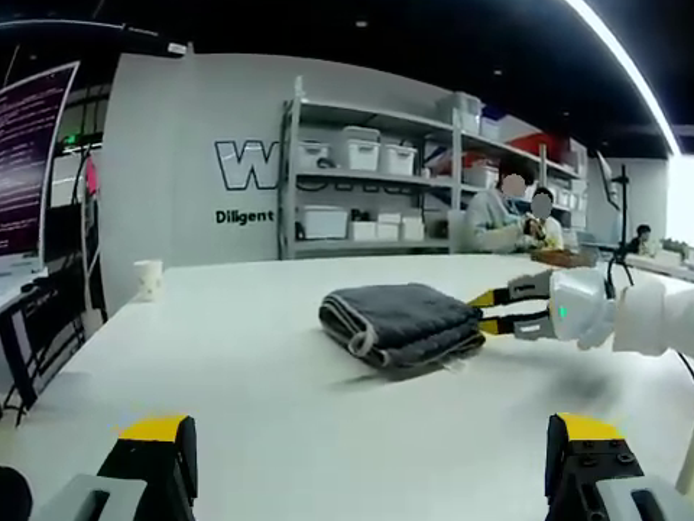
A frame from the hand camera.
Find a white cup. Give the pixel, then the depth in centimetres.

(146, 281), 56 cm

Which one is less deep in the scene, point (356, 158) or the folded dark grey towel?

The folded dark grey towel.

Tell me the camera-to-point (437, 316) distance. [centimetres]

About 36 cm.

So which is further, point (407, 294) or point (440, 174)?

Point (440, 174).

